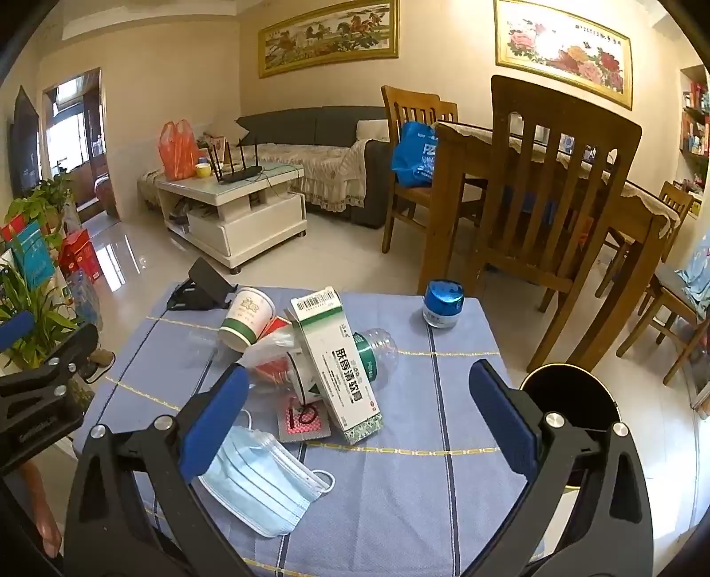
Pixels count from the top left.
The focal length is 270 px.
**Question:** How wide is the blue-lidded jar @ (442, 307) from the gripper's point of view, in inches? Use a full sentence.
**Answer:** The breadth of the blue-lidded jar @ (442, 307) is about 2.4 in.

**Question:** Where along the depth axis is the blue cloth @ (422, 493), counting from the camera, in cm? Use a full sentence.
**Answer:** The z-distance from the camera to the blue cloth @ (422, 493) is 21.5 cm.

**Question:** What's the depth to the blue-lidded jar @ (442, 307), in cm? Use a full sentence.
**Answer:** From where the picture was taken, the blue-lidded jar @ (442, 307) is about 39.6 cm away.

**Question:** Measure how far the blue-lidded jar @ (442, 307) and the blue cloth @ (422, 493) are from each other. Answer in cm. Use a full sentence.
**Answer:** In the real scene, the blue-lidded jar @ (442, 307) and the blue cloth @ (422, 493) are separated by 26.4 cm, point to point.

